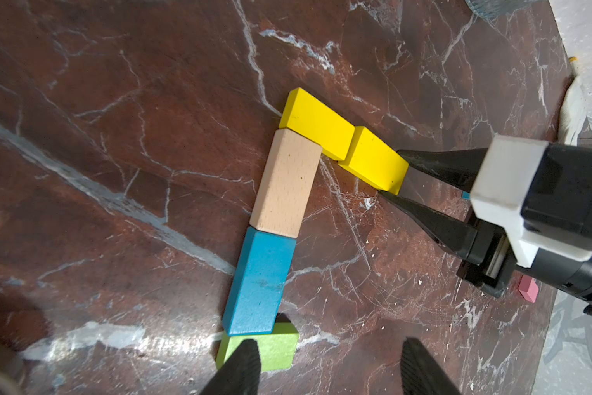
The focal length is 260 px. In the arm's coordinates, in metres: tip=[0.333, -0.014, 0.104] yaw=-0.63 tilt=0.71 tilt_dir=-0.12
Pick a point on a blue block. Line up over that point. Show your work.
Blue block: at (259, 283)
Where the gripper would land: (253, 278)
Offset right in the picture ≈ 0.004 m
Offset up in the picture ≈ -0.003 m
Picture right, in the arm's axes = (cos(yaw), sin(yaw)) = (cos(-0.63), sin(-0.63)) = (0.808, -0.589)
Picture up, in the arm's axes = (-sin(yaw), cos(yaw)) = (0.589, 0.808)
Move = offset right × picture right + offset up × picture up = 0.004 × (0.808, -0.589) + (-0.003) × (0.589, 0.808) = (0.001, -0.005) m
New position = tip + move = (0.333, -0.014) + (0.001, -0.005) = (0.334, -0.019) m
Length of the move = √(0.001² + (-0.005)²) = 0.005 m
Lined up already (within 0.02 m)? 0.005 < 0.02, so yes
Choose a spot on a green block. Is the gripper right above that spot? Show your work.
Green block: at (272, 345)
Where the gripper would land: (253, 278)
Offset right in the picture ≈ 0.011 m
Offset up in the picture ≈ -0.048 m
Picture right, in the arm's axes = (cos(yaw), sin(yaw)) = (cos(-0.63), sin(-0.63)) = (0.808, -0.589)
Picture up, in the arm's axes = (-sin(yaw), cos(yaw)) = (0.589, 0.808)
Move = offset right × picture right + offset up × picture up = 0.011 × (0.808, -0.589) + (-0.048) × (0.589, 0.808) = (-0.019, -0.045) m
New position = tip + move = (0.333, -0.014) + (-0.019, -0.045) = (0.314, -0.059) m
Length of the move = √((-0.019)² + (-0.045)²) = 0.049 m
Lined up (within 0.02 m)? 0.049 ≥ 0.02, so no
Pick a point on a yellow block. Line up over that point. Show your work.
Yellow block: at (317, 124)
Where the gripper would land: (253, 278)
Offset right in the picture ≈ 0.047 m
Offset up in the picture ≈ 0.087 m
Picture right, in the arm's axes = (cos(yaw), sin(yaw)) = (cos(-0.63), sin(-0.63)) = (0.808, -0.589)
Picture up, in the arm's axes = (-sin(yaw), cos(yaw)) = (0.589, 0.808)
Move = offset right × picture right + offset up × picture up = 0.047 × (0.808, -0.589) + 0.087 × (0.589, 0.808) = (0.089, 0.043) m
New position = tip + move = (0.333, -0.014) + (0.089, 0.043) = (0.422, 0.029) m
Length of the move = √(0.089² + 0.043²) = 0.099 m
Lined up already (within 0.02 m)? 0.099 ≥ 0.02, so no
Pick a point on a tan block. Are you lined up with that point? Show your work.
Tan block: at (286, 182)
Where the gripper would land: (253, 278)
Offset right in the picture ≈ 0.022 m
Offset up in the picture ≈ 0.053 m
Picture right, in the arm's axes = (cos(yaw), sin(yaw)) = (cos(-0.63), sin(-0.63)) = (0.808, -0.589)
Picture up, in the arm's axes = (-sin(yaw), cos(yaw)) = (0.589, 0.808)
Move = offset right × picture right + offset up × picture up = 0.022 × (0.808, -0.589) + 0.053 × (0.589, 0.808) = (0.049, 0.030) m
New position = tip + move = (0.333, -0.014) + (0.049, 0.030) = (0.382, 0.016) m
Length of the move = √(0.049² + 0.030²) = 0.057 m
Lined up (within 0.02 m)? 0.057 ≥ 0.02, so no
